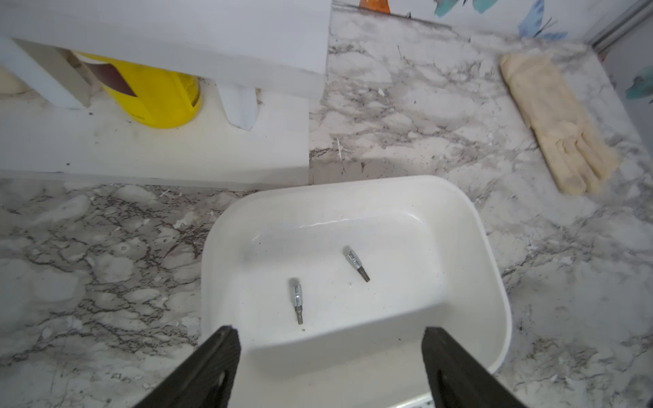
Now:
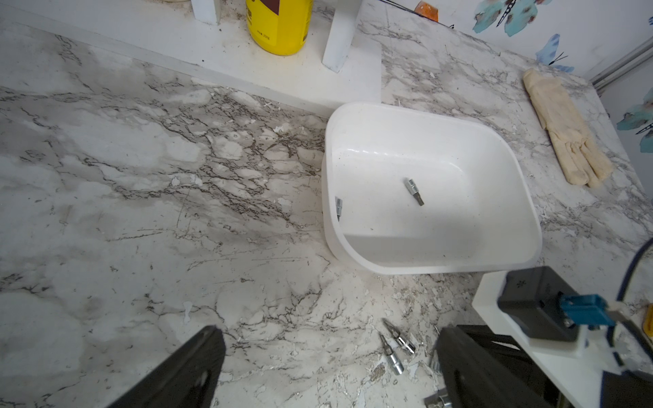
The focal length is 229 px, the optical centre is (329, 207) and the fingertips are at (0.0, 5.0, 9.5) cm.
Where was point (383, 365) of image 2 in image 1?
out of view
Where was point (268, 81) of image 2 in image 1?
[157, 168]
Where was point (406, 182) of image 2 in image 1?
[347, 255]
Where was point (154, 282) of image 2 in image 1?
out of view
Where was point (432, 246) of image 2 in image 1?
[383, 332]
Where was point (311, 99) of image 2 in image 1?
[214, 178]
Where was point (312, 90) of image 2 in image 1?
[216, 164]
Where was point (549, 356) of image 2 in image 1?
out of view
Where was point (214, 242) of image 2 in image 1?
[99, 402]
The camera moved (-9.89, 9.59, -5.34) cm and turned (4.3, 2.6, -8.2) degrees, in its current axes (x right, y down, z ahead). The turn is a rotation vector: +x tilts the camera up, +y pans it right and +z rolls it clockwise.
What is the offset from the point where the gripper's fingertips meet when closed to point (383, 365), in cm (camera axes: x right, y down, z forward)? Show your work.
Same point in image 1: out of view, so can't triangulate
Depth: about 22.2 cm
Right of the camera: about 5.2 cm
Down from the camera: about 14.3 cm
From the fingertips = (right, down, depth) - fingertips = (5.2, 14.3, 22.2) - (0.0, 5.0, 9.5) = (5.2, 9.3, 12.7) cm
Would closing now pinch that exact spot? no
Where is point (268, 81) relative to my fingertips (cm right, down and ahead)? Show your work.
Same point in image 1: (157, 168)
Lens distortion: small
Corrected for the turn = (157, 168) rotated by (-4.3, -2.6, 8.2) degrees = (149, 159)
Shift in x = 149 - 268 = -119 px
Pixels from centre = 149 - 329 = -180 px
Depth = (focal length * move right - pixels from centre * move ahead) / shift = (229 * (-9.89) - (-180) * (-5.34)) / (-119) = (-2264.81 - 961.2) / (-119) = -3226.01 / (-119) = 27.1 cm
Right of the camera: about -7.2 cm
Down from the camera: about -14.1 cm
From the fingertips = (right, down, depth) - fingertips = (-7.2, -14.1, 27.1) - (0.0, 5.0, 9.5) = (-7.2, -19.1, 17.6) cm
Would closing now pinch that exact spot? no
